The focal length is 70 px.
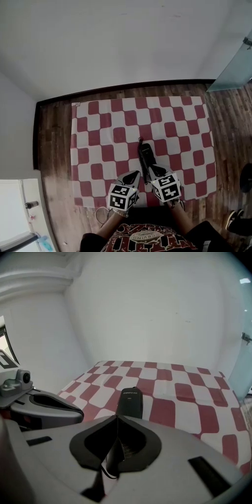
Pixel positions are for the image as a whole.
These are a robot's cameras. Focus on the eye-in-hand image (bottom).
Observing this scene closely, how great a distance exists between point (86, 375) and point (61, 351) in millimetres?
1032

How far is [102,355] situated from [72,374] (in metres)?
0.662

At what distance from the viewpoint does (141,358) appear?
0.985 meters

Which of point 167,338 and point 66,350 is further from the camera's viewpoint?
point 66,350

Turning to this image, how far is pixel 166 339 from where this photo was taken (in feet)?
2.422

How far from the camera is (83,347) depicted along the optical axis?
1.208 meters

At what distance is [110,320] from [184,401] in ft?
3.501

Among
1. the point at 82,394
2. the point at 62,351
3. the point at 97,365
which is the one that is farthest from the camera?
the point at 62,351

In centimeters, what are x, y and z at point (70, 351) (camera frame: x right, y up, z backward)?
(-96.4, 48.1, -105.8)

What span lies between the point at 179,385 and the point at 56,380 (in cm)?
146.1

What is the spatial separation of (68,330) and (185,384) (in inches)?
64.65

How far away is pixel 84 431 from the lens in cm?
5.5

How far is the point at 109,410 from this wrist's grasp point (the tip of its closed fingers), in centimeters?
11.6

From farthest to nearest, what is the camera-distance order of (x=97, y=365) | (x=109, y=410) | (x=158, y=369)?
(x=97, y=365) → (x=158, y=369) → (x=109, y=410)

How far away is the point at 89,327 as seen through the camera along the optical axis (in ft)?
3.026

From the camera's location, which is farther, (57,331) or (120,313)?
(57,331)

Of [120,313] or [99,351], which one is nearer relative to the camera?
[120,313]

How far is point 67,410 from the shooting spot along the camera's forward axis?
8.5 centimetres

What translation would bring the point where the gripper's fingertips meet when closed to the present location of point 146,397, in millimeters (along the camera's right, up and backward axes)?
(84, -8, -126)

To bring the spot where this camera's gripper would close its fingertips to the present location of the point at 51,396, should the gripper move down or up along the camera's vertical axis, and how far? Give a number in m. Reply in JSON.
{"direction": "up", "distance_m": 0.019}

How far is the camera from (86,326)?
3.034 ft

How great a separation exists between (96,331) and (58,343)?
0.663 metres

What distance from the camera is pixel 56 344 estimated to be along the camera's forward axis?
0.824m

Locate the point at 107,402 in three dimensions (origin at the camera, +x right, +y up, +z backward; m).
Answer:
(-0.060, -0.082, -0.232)

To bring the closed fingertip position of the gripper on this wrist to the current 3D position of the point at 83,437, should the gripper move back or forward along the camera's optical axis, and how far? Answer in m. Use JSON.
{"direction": "back", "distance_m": 0.060}

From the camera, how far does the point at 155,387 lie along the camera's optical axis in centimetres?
25.8

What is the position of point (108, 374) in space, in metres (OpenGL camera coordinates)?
(-0.091, 0.019, -0.381)
